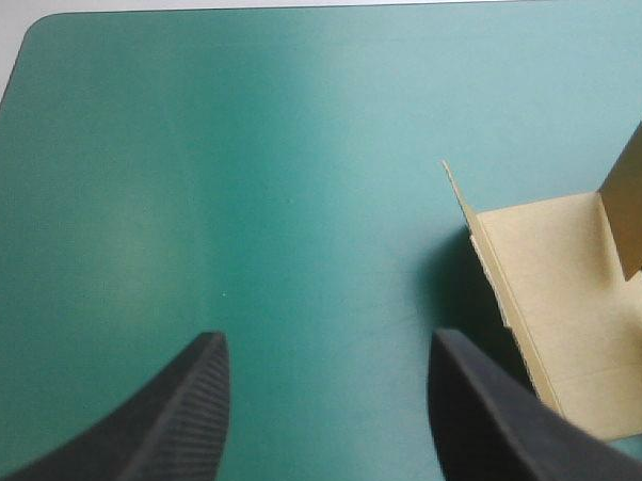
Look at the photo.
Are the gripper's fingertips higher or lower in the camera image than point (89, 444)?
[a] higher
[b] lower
[a] higher
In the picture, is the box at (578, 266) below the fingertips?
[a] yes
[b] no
[b] no
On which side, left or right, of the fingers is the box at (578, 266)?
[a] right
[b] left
[a] right
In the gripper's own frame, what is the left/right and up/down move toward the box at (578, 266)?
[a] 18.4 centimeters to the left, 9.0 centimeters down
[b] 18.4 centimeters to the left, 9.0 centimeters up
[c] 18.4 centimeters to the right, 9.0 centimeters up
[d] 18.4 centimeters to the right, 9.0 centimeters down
[d] 18.4 centimeters to the right, 9.0 centimeters down
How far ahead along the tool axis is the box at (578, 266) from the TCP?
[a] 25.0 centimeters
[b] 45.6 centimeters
[a] 25.0 centimeters
